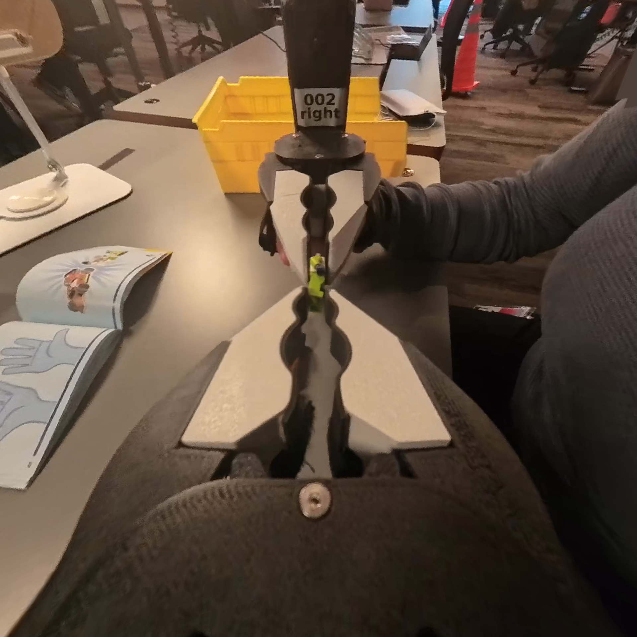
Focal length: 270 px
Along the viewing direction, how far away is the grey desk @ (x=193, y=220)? That's 0.387 m.
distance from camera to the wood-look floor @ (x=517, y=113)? Its depth is about 2.633 m.
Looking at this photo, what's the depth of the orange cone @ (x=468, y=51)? That's 2.589 m.
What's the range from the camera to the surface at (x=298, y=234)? Estimated at 0.159 m.
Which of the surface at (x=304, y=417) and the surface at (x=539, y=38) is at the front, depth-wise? The nearer one is the surface at (x=304, y=417).
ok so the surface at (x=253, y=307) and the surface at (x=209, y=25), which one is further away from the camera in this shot The surface at (x=209, y=25) is farther.
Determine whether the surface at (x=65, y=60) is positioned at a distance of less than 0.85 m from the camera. no
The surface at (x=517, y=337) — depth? That's 0.378 m.
